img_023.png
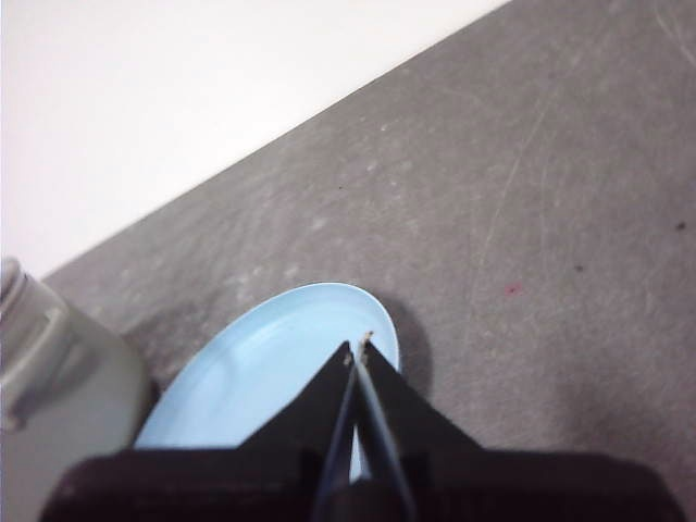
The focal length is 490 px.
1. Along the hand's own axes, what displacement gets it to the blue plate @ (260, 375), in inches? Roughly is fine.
left 3 in, down 5 in, forward 7 in
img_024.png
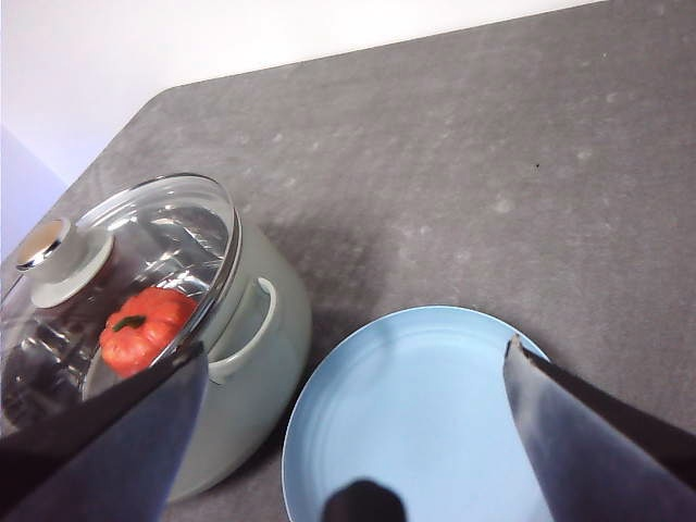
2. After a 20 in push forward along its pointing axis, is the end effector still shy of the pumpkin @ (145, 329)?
no
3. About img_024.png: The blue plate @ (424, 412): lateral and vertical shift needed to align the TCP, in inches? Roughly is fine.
right 2 in, down 6 in
